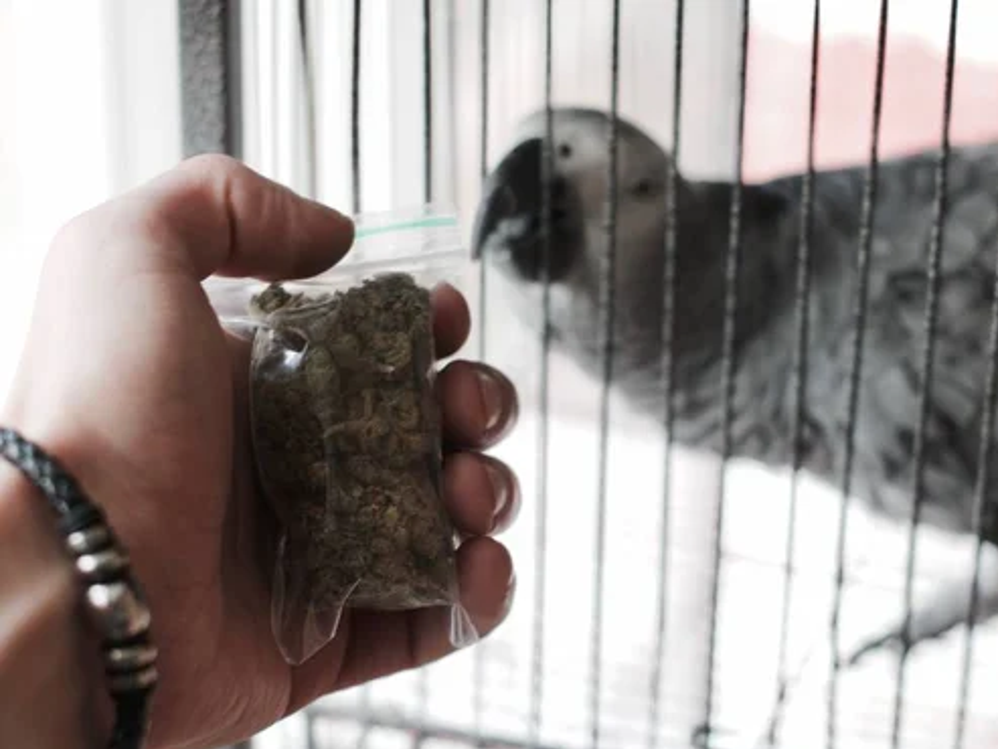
Please estimate the real-world length of the plastic bag, taking its longest visible dimension.
3.7 inches

What's the depth to the plastic bag?
14.8 inches

